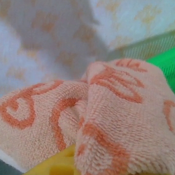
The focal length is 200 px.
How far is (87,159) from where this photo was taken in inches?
2.53

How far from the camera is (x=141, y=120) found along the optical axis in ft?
0.25

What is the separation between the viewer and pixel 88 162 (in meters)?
0.06

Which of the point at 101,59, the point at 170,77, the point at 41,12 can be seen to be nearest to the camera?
the point at 41,12

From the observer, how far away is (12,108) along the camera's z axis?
0.349ft

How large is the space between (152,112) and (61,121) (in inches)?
1.66

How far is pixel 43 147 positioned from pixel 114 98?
1.64 inches

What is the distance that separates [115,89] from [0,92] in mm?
586

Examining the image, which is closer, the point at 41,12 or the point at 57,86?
the point at 57,86

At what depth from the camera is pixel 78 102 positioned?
0.10m

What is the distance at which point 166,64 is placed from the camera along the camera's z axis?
457 mm

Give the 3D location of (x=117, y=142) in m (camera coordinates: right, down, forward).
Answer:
(0.010, 0.018, 0.068)

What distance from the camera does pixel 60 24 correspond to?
426 millimetres

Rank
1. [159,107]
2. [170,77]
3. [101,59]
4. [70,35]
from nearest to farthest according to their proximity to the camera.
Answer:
1. [159,107]
2. [70,35]
3. [170,77]
4. [101,59]

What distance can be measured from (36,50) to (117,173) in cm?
45.4

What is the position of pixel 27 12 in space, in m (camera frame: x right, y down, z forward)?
(-0.119, -0.148, 0.392)

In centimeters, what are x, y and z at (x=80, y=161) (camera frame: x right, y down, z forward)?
(-0.2, 2.4, 6.6)

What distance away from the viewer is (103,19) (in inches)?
16.78

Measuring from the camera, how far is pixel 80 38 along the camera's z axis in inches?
18.24

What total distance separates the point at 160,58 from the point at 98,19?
164mm

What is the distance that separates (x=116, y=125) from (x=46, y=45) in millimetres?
427

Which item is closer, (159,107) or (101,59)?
(159,107)
